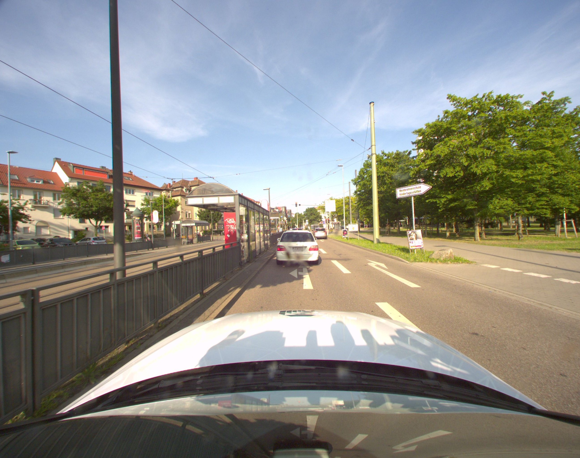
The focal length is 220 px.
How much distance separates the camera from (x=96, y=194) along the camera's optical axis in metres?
36.1

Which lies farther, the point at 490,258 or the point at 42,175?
the point at 42,175

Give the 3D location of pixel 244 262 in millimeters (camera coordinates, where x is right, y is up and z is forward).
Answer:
(-1936, -1334, 8460)

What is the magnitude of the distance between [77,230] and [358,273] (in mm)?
56495

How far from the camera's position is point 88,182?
36345 millimetres

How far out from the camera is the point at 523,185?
1238 centimetres

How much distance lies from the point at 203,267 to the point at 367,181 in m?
31.3

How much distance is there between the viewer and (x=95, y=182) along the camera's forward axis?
45062 mm

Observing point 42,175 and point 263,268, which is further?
point 42,175

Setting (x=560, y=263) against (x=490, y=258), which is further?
(x=490, y=258)

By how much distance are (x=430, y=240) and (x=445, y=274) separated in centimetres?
1120

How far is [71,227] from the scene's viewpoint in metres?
41.6

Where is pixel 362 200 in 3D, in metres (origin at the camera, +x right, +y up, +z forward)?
(10.33, 4.00, 32.93)

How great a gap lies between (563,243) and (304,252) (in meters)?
13.9

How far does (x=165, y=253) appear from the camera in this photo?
17651 millimetres

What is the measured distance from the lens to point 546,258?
25.3ft

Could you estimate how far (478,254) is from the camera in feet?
30.9

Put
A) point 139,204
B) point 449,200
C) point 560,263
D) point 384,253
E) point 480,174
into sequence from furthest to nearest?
point 139,204
point 449,200
point 480,174
point 384,253
point 560,263

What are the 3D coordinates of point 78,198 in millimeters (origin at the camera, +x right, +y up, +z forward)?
(-35729, 4834, 35911)

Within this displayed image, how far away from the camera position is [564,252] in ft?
28.0

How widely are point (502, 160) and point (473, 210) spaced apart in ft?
13.2

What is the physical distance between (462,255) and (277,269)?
27.0 feet

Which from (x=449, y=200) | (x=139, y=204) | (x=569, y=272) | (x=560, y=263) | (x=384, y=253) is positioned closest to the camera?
(x=569, y=272)
